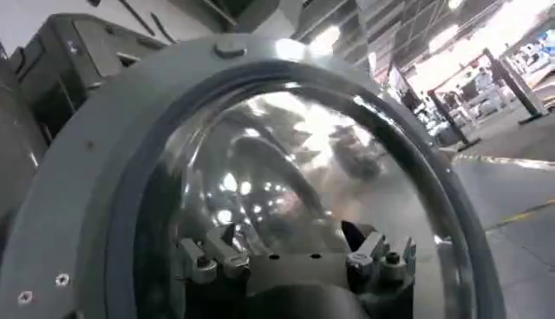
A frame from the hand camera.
The surface at (x=65, y=68) and the surface at (x=18, y=164): distance? Report lengths in meters. Roughly is fine. Digits only.
0.20

Am I right that the surface at (x=100, y=56) is closer to the camera than the surface at (x=30, y=139), or not? Answer yes or no.
No.

Who's farther from the camera here, the surface at (x=18, y=164) or the surface at (x=65, y=68)?
surface at (x=65, y=68)

How far off is the surface at (x=68, y=17) from whoever took this picture? Report lengths in meters. Roughly is fine. Digits only.
0.41

the surface at (x=88, y=23) further than 0.2 metres from cam
Answer yes or no.
Yes.

Is the surface at (x=19, y=64) more than 0.9 metres from where the picture was taken? Answer yes or no.
No.

Distance from the surface at (x=30, y=139) to the surface at (x=100, y=56)? Report lengths in meters. Roughly is fine. Digits only.
0.21

